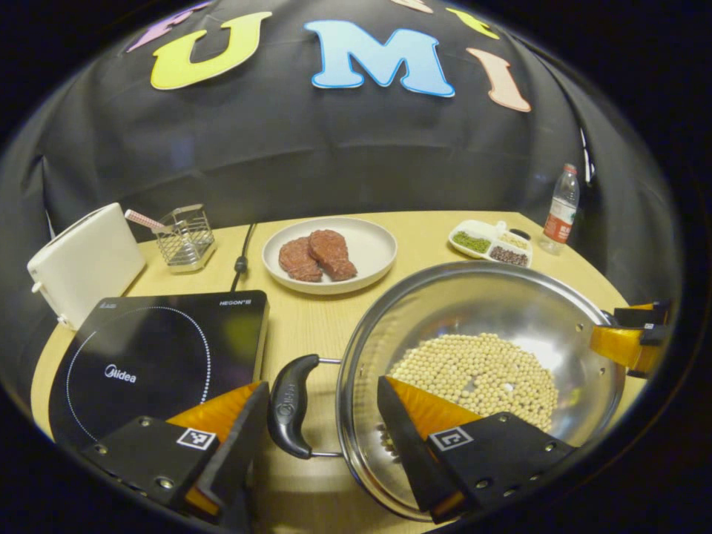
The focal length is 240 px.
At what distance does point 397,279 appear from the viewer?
1.136 ft

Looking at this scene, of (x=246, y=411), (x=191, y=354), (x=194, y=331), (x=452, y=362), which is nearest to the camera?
(x=246, y=411)

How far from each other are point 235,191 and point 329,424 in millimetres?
552

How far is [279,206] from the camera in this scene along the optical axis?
536 mm

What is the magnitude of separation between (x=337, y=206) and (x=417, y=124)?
317 mm

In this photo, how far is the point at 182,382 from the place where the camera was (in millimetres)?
133

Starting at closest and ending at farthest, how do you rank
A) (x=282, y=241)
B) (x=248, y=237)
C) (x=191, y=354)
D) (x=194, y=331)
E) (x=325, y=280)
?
(x=191, y=354) < (x=194, y=331) < (x=325, y=280) < (x=282, y=241) < (x=248, y=237)

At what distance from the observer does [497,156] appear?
0.524m

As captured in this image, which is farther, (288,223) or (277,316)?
(288,223)

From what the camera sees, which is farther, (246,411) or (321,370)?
(321,370)

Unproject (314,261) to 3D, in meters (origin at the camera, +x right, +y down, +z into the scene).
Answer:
(-0.064, -0.010, 0.363)

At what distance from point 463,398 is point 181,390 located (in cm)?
24.6

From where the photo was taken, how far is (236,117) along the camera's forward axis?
1.257ft

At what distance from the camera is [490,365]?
0.199m

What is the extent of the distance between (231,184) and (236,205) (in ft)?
0.203

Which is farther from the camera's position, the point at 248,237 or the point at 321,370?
the point at 248,237

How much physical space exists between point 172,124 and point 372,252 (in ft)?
1.902

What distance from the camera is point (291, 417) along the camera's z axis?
0.347ft

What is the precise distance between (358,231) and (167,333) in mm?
367

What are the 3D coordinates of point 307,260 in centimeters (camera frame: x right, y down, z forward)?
(-7.6, -1.1, 36.5)

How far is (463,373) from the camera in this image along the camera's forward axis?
0.646 feet

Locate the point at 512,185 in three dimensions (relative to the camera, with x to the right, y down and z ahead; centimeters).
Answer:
(50.2, -28.7, 58.5)

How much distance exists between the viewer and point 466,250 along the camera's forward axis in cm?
38.5
